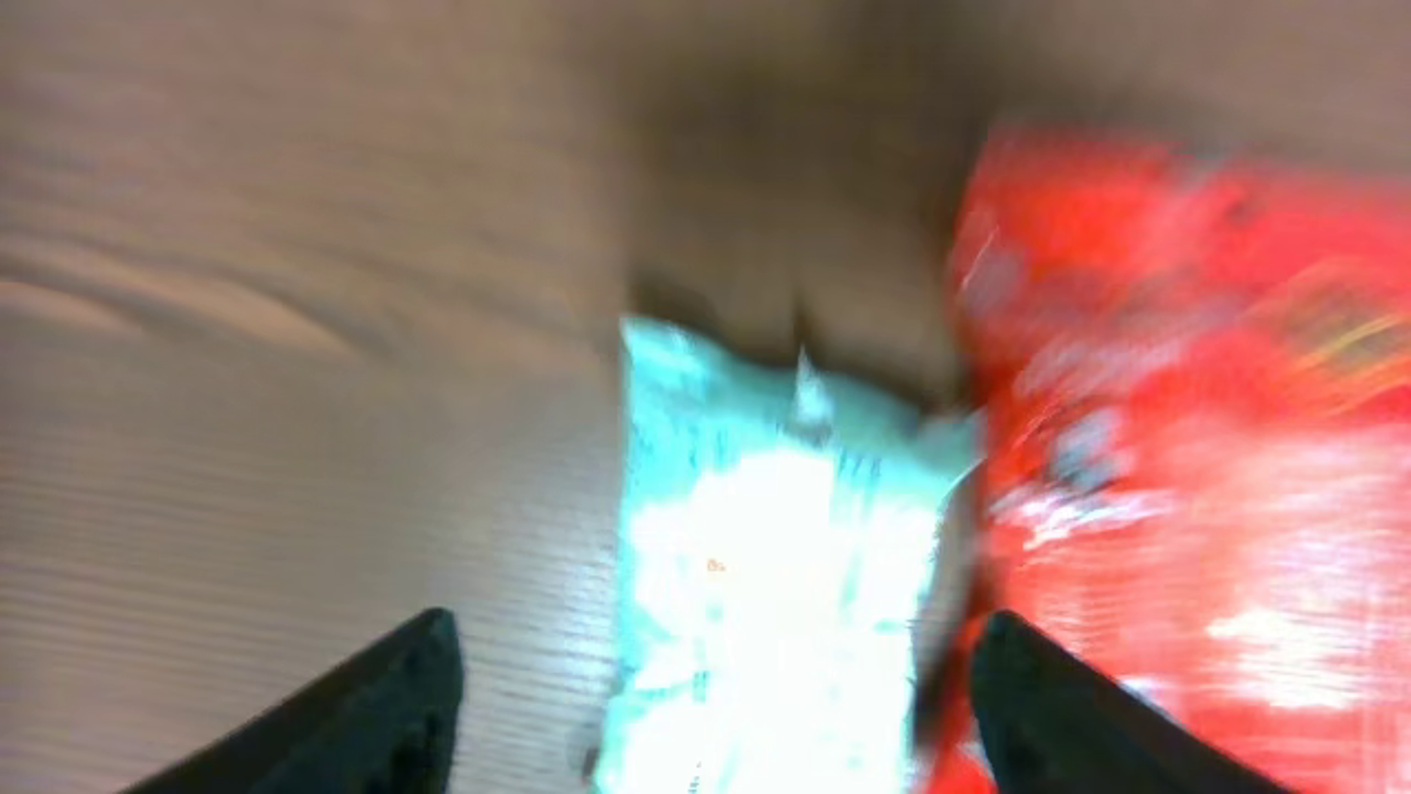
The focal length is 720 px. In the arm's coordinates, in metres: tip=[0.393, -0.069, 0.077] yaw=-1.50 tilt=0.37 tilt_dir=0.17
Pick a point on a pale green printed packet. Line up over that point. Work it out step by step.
Pale green printed packet: pixel (790, 481)
Spot straight below the gripper: (717, 529)
Error right in the picture ≈ 0.016 m
Error up in the picture ≈ 0.011 m
Picture right, in the arm's axes = (cos(yaw), sin(yaw)) = (cos(-1.50), sin(-1.50)) = (0.071, -0.997)
Picture up, in the arm's axes = (-sin(yaw), cos(yaw)) = (0.997, 0.071)
Move = error right * picture right + error up * picture up = 0.016 * (0.071, -0.997) + 0.011 * (0.997, 0.071) = (0.012, -0.015) m
New position = tip + move = (0.393, -0.069) + (0.012, -0.015) = (0.405, -0.084) m
Distance to move = sqrt(0.012^2 + (-0.015)^2) = 0.019 m
Lined up already (within 0.02 m)? 0.019 < 0.02, so yes
